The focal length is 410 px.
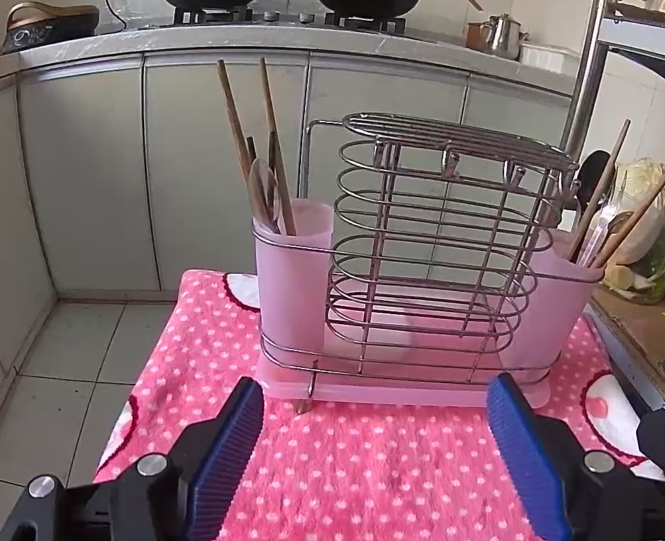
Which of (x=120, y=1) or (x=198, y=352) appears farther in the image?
(x=120, y=1)

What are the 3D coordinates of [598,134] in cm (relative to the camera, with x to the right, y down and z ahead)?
(72.8, -38.6, 93.1)

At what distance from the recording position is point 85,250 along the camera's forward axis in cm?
105.7

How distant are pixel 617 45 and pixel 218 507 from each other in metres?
0.649

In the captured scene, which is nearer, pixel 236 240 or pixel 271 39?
pixel 271 39

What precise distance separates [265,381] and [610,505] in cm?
30.8

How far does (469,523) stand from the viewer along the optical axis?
0.262 meters

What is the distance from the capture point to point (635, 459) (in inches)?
11.30

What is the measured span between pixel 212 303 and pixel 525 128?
965 millimetres

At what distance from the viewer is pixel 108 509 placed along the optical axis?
67 millimetres

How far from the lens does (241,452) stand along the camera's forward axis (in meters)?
0.098

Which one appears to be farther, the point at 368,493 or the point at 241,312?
the point at 241,312

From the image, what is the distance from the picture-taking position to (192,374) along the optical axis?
37.1 centimetres

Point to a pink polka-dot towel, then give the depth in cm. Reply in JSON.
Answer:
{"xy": [382, 493], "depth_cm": 28.5}

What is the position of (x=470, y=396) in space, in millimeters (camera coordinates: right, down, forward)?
(118, 109, 333)

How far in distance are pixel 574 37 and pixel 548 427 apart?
1347 mm

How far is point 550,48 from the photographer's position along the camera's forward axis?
957 millimetres

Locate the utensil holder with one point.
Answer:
(421,264)

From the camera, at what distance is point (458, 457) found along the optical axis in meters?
0.315
